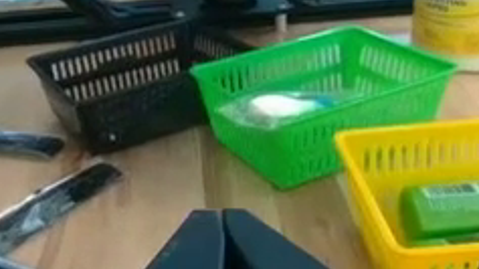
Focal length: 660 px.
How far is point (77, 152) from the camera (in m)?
0.50
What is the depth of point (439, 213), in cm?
34.4
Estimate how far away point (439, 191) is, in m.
0.36
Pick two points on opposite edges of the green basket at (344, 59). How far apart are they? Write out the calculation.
True size ≈ 16.9 cm
Opposite edges: (214, 134), (454, 70)
Apparent size = √((454 - 214)² + (134 - 70)²) = 248 px
